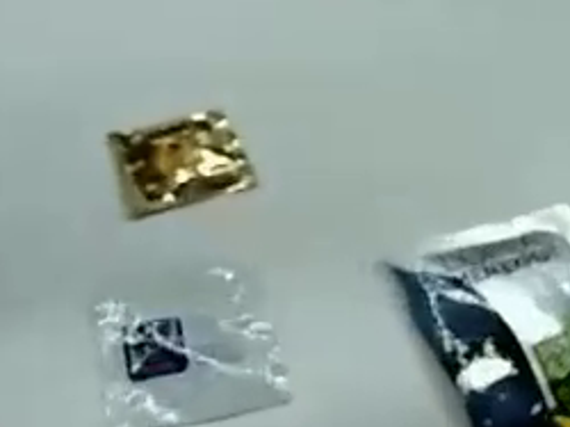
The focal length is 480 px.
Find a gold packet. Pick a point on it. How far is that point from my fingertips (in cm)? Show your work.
Where the fingertips would meet: pixel (255, 396), depth ~ 12.4 cm
Gold packet: pixel (183, 160), depth ~ 23.7 cm
Ahead = object depth - fingertip depth = 23.7 - 12.4 = 11.3 cm
Right of the fingertips ~ -3.8 cm
Down from the fingertips ~ -7.5 cm
Distance = sqrt(ahead**2 + right**2 + down**2) = sqrt(11.3**2 + (-3.8)**2 + (-7.5)**2) = 14.1 cm
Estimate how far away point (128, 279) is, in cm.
18.8
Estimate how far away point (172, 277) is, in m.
0.190
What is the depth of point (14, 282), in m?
0.183
